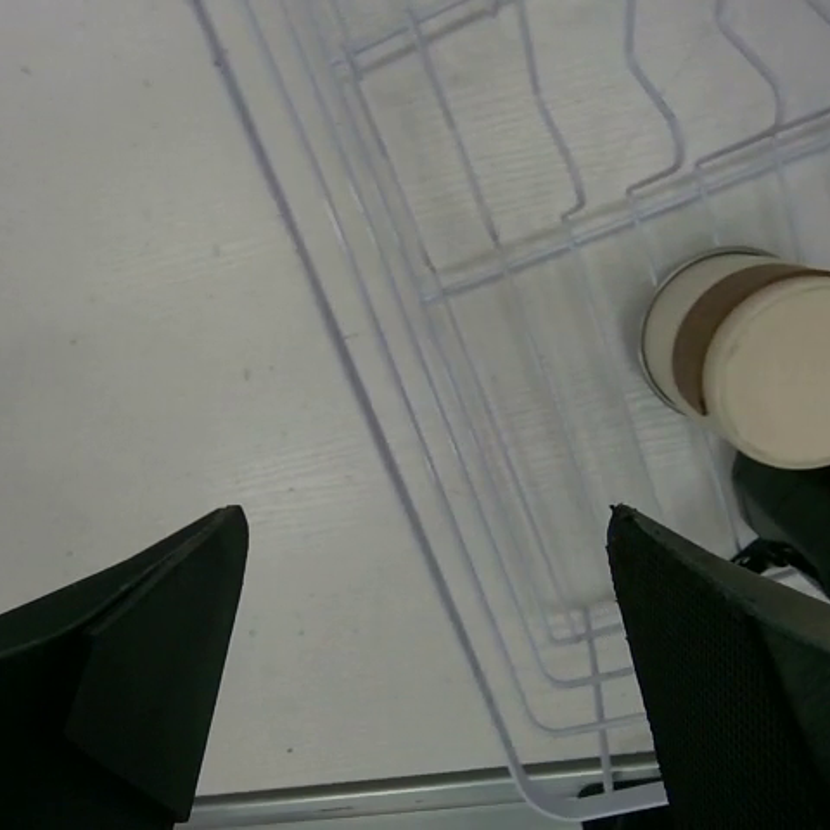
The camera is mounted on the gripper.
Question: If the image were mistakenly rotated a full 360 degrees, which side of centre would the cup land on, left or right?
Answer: right

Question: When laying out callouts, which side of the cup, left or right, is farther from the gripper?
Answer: right

